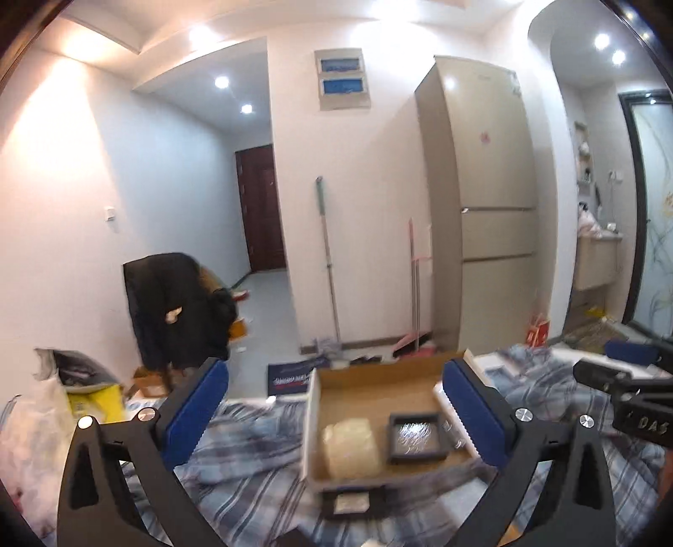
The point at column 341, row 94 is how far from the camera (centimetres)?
Roughly 131.9 cm.

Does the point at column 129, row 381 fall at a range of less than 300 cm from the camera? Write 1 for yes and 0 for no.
1

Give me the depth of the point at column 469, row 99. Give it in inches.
That's 35.0 in.

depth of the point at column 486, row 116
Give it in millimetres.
Its depth is about 908 mm.

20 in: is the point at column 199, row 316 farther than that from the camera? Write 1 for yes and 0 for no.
1

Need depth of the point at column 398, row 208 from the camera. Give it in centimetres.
About 153.3 cm.

